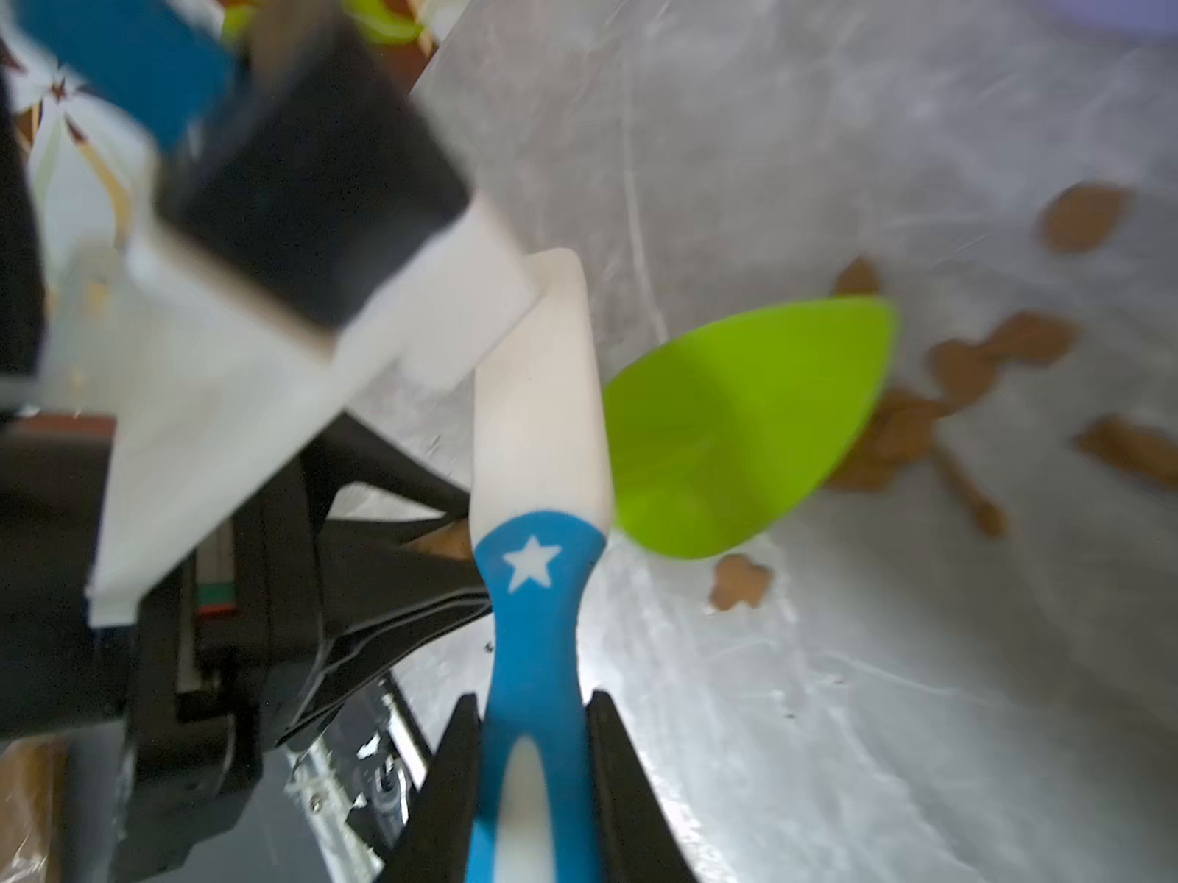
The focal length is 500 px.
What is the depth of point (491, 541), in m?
0.109
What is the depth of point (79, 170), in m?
0.401
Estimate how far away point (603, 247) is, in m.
0.319
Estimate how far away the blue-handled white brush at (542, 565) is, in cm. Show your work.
Physical size ~ 2.4 cm
Edges: (478, 565), (592, 566)
Size in the image = sqrt((592 - 478)**2 + (566 - 565)**2) = 114 px
Distance from the camera = focal length * physical size / size in the image = 500 * 2.4 / 114 = 10.5 cm
